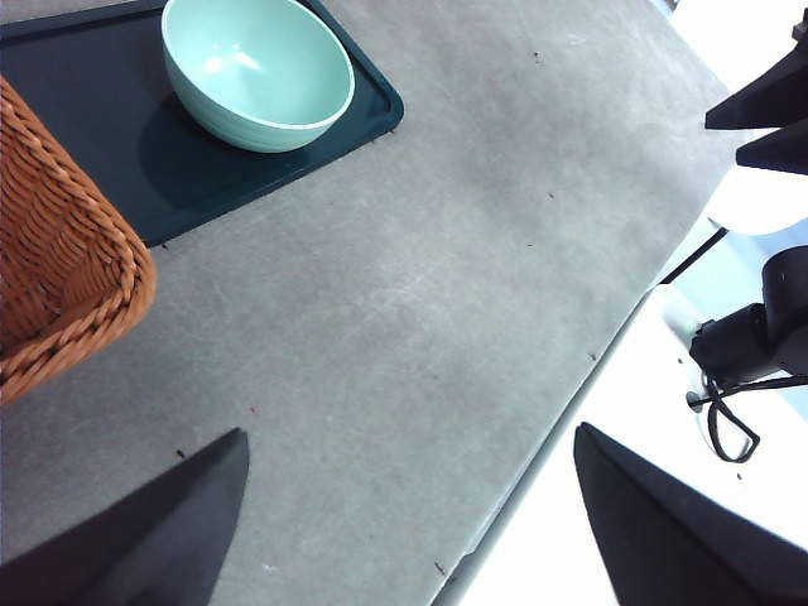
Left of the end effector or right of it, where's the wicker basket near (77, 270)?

left

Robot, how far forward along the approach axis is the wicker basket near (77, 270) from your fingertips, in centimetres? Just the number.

15.8

